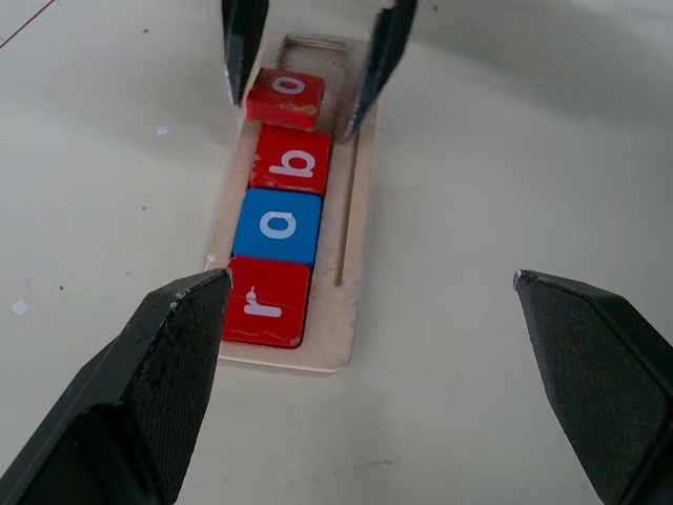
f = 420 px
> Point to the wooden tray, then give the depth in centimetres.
(353, 242), 16.5 cm
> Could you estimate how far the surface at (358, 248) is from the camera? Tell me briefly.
Around 16.4 cm.
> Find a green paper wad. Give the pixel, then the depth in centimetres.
There isn't a green paper wad in this view.
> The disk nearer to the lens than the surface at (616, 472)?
The camera can't see the disk from here.
